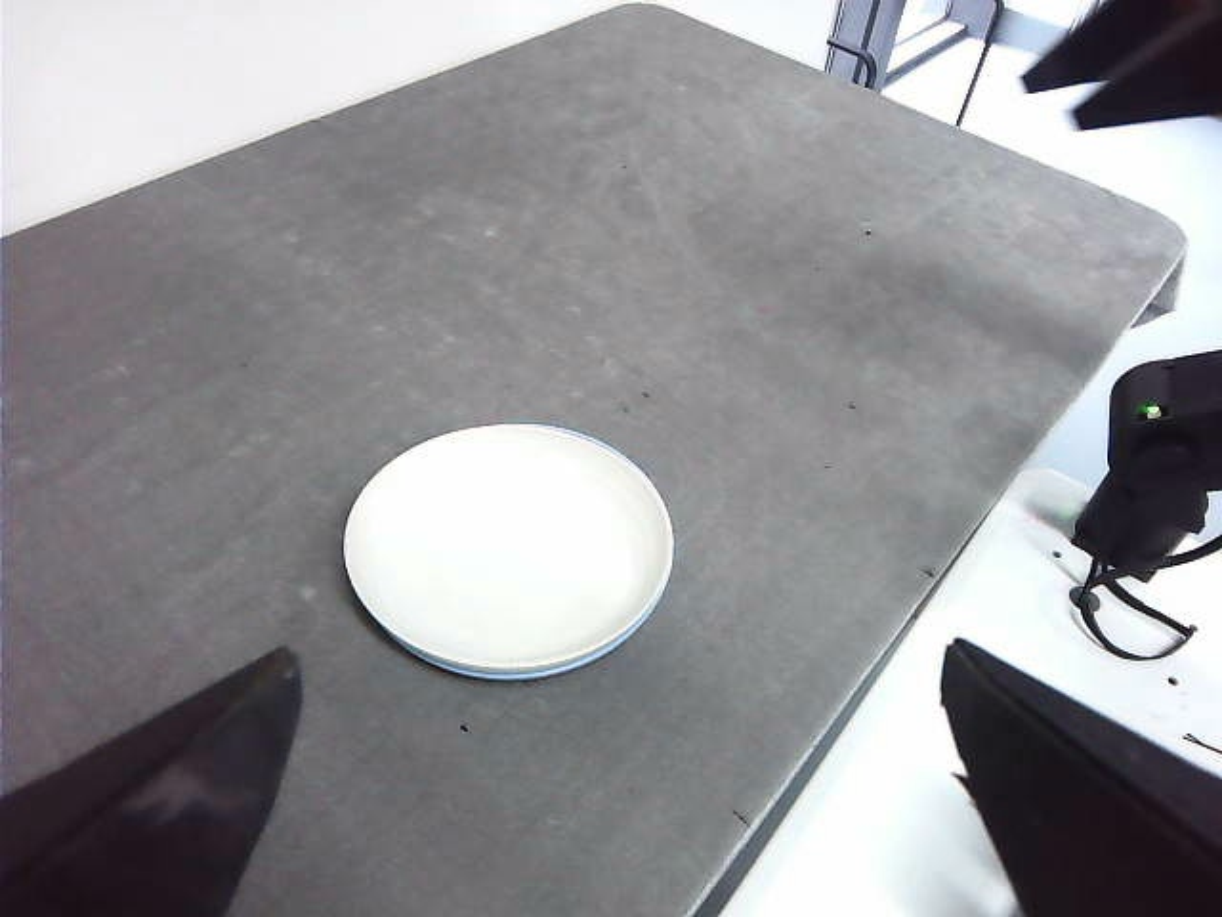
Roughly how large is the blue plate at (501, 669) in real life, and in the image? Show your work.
Physical size ~ 21.0 cm
Edges: (344, 553), (674, 553)
Size in the image = 674 - 344 = 330 px
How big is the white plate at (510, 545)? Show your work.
Physical size ~ 20.9 cm
Edges: (344, 553), (673, 553)
Size in the image = 673 - 344 = 329 px
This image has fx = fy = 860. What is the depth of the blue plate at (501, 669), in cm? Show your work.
Depth = focal length * physical size / size in the image = 860 * 21.0 / 330 = 54.7 cm
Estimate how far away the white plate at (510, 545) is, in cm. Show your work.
Depth = focal length * physical size / size in the image = 860 * 20.9 / 329 = 54.6 cm
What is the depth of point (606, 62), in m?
1.09
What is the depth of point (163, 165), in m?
0.85
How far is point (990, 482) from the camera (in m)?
0.65
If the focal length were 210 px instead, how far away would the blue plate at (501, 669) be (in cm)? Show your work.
Depth = focal length * physical size / size in the image = 210 * 21.0 / 330 = 13.4 cm
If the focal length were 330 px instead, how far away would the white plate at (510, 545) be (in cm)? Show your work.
Depth = focal length * physical size / size in the image = 330 * 20.9 / 329 = 21.0 cm
